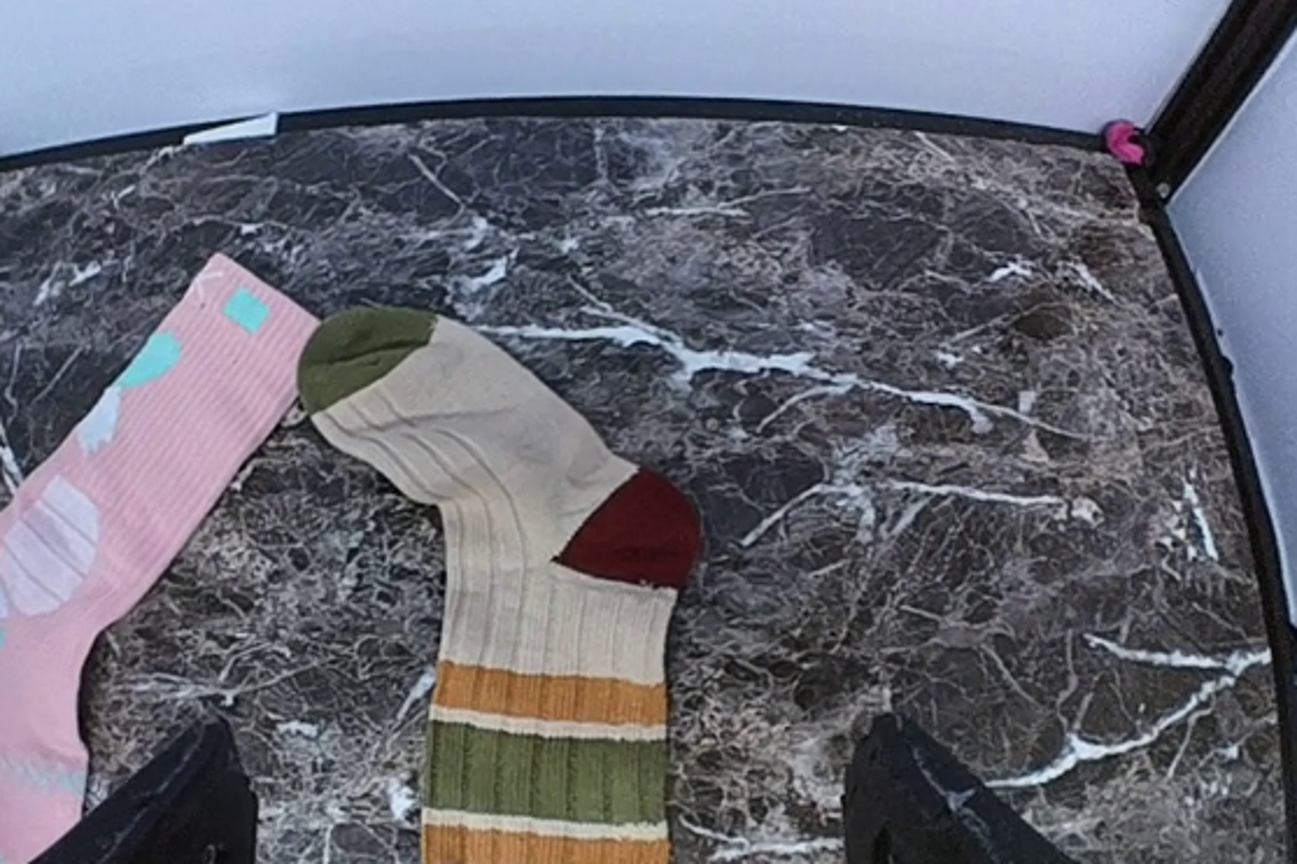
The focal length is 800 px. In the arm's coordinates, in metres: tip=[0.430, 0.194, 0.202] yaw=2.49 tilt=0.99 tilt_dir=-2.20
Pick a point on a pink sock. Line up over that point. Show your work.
Pink sock: pixel (87, 536)
Going straight down, the gripper lands at: (568, 833)
Gap right in the image: about -0.201 m
Gap up in the image: about 0.106 m
Image right, in the arm's axes = (cos(yaw), sin(yaw)) = (cos(2.49), sin(2.49)) = (-0.795, 0.606)
Image up, in the arm's axes = (-sin(yaw), cos(yaw)) = (-0.606, -0.795)
Move = gap right * image right + gap up * image up = -0.201 * (-0.795, 0.606) + 0.106 * (-0.606, -0.795) = (0.096, -0.206) m
New position = tip + move = (0.430, 0.194) + (0.096, -0.206) = (0.526, -0.012) m
Length of the move = sqrt(0.096^2 + (-0.206)^2) = 0.227 m
Lined up already (within 0.02 m)? 0.227 >= 0.02, so no
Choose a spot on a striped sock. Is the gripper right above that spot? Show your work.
Striped sock: pixel (573, 548)
Going straight down, the gripper lands at: (568, 833)
Gap right in the image: about 0.004 m
Gap up in the image: about 0.102 m
Image right, in the arm's axes = (cos(yaw), sin(yaw)) = (cos(2.49), sin(2.49)) = (-0.795, 0.606)
Image up, in the arm's axes = (-sin(yaw), cos(yaw)) = (-0.606, -0.795)
Move = gap right * image right + gap up * image up = 0.004 * (-0.795, 0.606) + 0.102 * (-0.606, -0.795) = (-0.065, -0.079) m
New position = tip + move = (0.430, 0.194) + (-0.065, -0.079) = (0.365, 0.115) m
Length of the move = sqrt((-0.065)^2 + (-0.079)^2) = 0.102 m
Lined up (within 0.02 m)? 0.102 >= 0.02, so no
